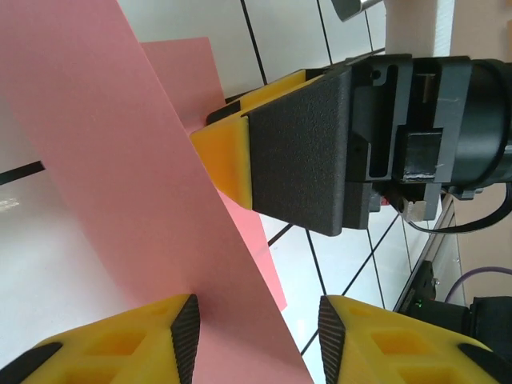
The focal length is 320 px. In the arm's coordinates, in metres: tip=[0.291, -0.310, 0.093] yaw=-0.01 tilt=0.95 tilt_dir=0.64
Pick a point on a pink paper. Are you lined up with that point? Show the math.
Pink paper: at (184, 63)
Spot straight below the gripper: (259, 309)
Error right in the image ≈ 0.027 m (measured parallel to the ground, though from here the point appears left of the landing spot)
Error up in the image ≈ 0.110 m
Image right, in the arm's axes = (cos(yaw), sin(yaw)) = (cos(-0.01), sin(-0.01)) = (1.000, -0.010)
Image up, in the arm's axes = (-sin(yaw), cos(yaw)) = (0.010, 1.000)
Move = error right × image right + error up × image up = 0.027 × (1.000, -0.010) + 0.110 × (0.010, 1.000) = (0.028, 0.110) m
New position = tip + move = (0.291, -0.310) + (0.028, 0.110) = (0.319, -0.200) m
Length of the move = √(0.028² + 0.110²) = 0.114 m
Lined up (within 0.02 m)? 0.114 ≥ 0.02, so no
